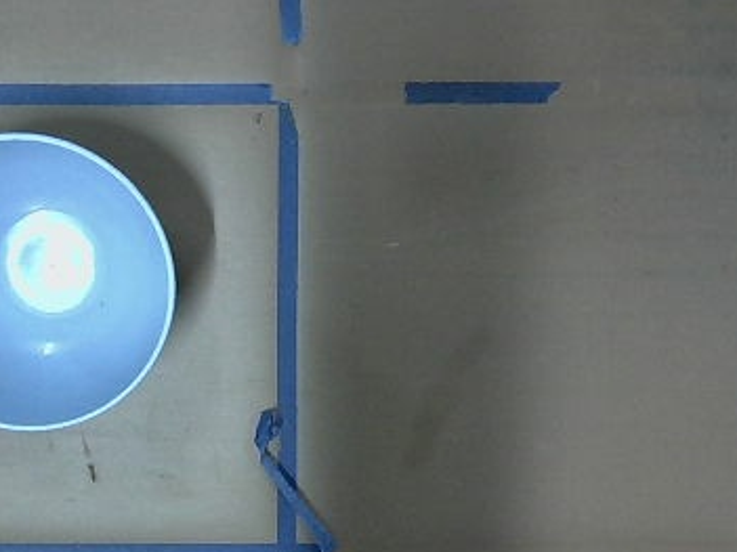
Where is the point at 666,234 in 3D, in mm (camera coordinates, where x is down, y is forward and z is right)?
(-21, 495, 146)

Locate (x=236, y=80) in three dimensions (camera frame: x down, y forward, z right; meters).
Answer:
(-0.094, 0.464, -0.064)

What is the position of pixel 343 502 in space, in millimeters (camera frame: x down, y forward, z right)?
(119, 511, -14)

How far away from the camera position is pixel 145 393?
492mm

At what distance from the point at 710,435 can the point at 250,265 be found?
252 mm

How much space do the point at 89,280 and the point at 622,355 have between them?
0.271 m

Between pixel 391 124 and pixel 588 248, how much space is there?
0.380 ft

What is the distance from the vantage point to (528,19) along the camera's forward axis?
469mm

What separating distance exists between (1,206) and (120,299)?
2.87 inches

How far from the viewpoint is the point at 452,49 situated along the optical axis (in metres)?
0.468

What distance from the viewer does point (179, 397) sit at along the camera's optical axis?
1.621 ft

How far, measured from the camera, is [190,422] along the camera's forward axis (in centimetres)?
49.7

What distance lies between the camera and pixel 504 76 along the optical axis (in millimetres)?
473

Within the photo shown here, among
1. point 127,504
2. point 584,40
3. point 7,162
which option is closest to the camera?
point 7,162

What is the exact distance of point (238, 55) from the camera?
46.1 centimetres

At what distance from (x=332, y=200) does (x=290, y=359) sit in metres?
0.084

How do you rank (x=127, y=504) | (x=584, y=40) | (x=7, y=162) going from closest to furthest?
(x=7, y=162)
(x=584, y=40)
(x=127, y=504)

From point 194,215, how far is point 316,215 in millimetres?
60

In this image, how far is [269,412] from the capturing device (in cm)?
49.7

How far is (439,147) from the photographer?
47.7cm

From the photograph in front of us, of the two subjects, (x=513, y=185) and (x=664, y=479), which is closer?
(x=513, y=185)

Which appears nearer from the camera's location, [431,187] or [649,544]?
[431,187]

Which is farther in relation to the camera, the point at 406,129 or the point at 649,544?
the point at 649,544
